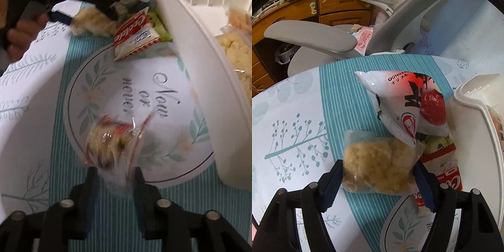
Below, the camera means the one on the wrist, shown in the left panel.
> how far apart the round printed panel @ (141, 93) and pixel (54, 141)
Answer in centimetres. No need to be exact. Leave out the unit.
12
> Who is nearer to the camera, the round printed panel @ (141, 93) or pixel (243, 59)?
pixel (243, 59)
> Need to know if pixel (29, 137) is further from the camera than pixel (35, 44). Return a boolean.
false
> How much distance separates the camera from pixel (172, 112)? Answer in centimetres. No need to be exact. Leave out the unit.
18
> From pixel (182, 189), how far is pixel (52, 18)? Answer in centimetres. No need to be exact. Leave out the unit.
28
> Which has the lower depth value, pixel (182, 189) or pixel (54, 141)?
pixel (182, 189)
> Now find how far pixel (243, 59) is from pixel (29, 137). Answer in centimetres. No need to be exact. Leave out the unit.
26
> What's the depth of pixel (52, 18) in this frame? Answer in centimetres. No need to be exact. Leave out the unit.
19
